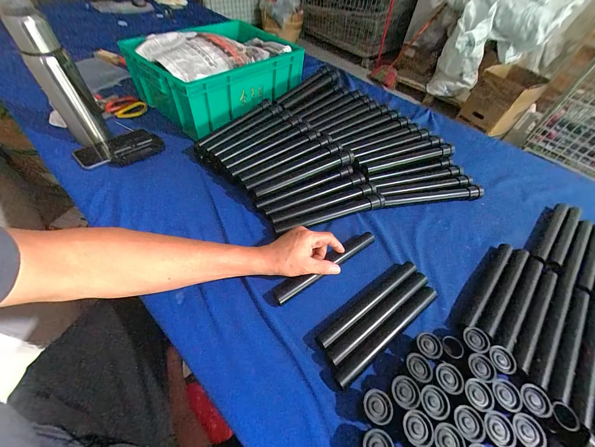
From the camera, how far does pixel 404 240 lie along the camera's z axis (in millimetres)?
510

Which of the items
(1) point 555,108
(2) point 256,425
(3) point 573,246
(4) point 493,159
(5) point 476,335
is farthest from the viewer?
(1) point 555,108

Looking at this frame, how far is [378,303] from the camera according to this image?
406 mm

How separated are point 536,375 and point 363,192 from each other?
39.2cm

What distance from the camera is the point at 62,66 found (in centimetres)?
46.1

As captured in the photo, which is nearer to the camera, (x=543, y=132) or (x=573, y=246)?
(x=573, y=246)

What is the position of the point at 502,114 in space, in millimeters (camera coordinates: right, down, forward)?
(1337, -708, 1646)

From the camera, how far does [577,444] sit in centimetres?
29.9

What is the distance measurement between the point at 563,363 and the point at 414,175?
41.1 cm

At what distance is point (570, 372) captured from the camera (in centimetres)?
35.6

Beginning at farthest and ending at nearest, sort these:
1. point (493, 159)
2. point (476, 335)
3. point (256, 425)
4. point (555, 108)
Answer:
point (555, 108)
point (493, 159)
point (476, 335)
point (256, 425)

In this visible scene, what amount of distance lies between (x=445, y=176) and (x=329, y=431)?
1.891ft

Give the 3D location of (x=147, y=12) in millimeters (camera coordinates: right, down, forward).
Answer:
(-635, -895, 1071)

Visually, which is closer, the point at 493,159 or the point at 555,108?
the point at 493,159

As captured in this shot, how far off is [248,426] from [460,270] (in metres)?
0.433

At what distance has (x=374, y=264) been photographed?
467 millimetres

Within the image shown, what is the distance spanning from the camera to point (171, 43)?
2.016 feet

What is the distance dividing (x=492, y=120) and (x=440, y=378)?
1959 millimetres

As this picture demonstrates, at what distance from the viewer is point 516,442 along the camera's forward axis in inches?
11.69

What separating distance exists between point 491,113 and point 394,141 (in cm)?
156.6

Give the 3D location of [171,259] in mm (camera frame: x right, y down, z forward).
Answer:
(-164, 46, 330)

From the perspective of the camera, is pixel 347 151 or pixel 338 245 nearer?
pixel 338 245

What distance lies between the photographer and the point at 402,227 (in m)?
0.525
